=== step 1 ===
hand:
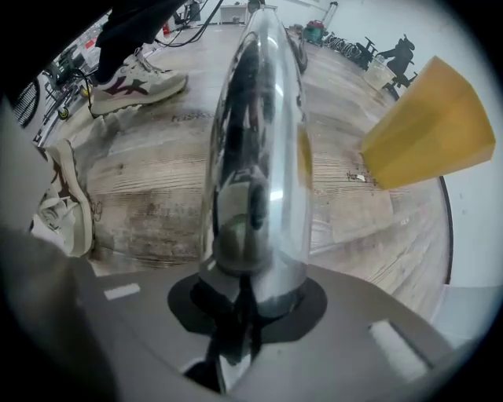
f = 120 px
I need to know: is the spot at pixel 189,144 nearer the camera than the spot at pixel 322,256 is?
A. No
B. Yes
A
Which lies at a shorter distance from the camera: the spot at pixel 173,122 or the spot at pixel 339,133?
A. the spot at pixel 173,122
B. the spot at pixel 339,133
A
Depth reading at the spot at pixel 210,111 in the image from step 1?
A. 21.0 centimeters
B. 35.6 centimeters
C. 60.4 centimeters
A
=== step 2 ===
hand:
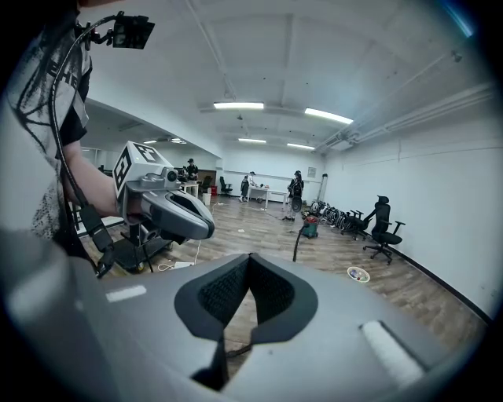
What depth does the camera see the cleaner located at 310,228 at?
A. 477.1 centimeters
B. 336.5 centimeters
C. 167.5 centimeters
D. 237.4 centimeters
D
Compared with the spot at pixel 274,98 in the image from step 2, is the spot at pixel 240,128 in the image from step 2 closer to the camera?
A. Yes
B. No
B
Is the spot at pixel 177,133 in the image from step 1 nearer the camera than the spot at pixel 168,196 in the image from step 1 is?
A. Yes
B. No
B
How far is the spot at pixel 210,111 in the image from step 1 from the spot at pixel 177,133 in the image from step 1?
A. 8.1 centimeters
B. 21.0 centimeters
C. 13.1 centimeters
A
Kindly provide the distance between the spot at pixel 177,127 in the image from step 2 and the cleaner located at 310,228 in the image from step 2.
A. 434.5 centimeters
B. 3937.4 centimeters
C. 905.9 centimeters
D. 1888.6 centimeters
A
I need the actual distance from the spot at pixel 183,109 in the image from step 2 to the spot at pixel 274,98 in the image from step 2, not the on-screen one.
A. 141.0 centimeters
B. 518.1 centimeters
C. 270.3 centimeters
C
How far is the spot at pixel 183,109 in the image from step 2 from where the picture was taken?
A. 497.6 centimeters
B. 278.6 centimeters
B
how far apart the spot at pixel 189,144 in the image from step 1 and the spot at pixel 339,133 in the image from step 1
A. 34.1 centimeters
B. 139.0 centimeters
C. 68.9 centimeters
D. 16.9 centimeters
A
